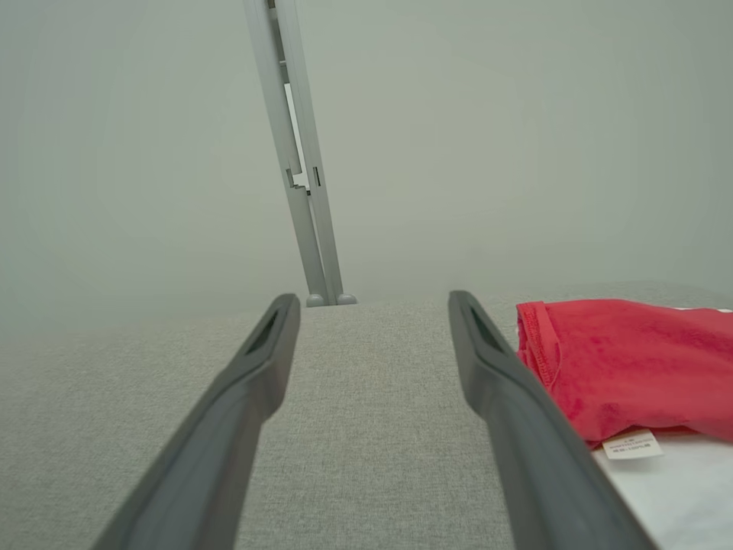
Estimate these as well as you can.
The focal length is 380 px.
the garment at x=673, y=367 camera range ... 24.0 cm
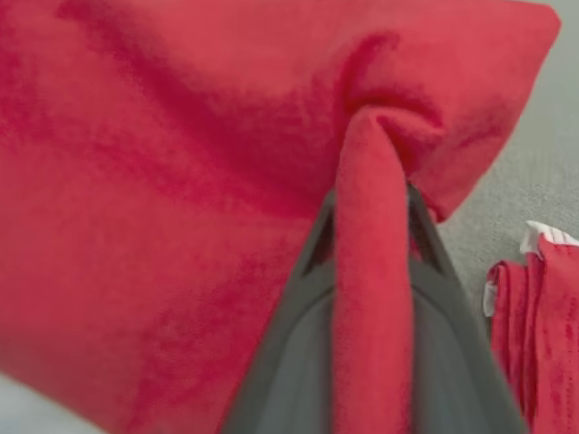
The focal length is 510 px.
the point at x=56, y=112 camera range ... 15.7 cm
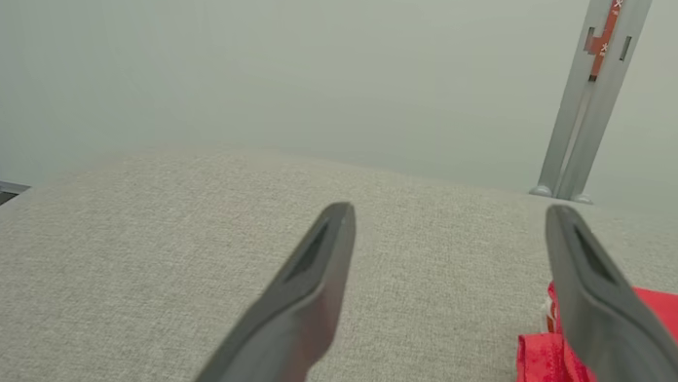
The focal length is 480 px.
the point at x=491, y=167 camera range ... 76.5 cm
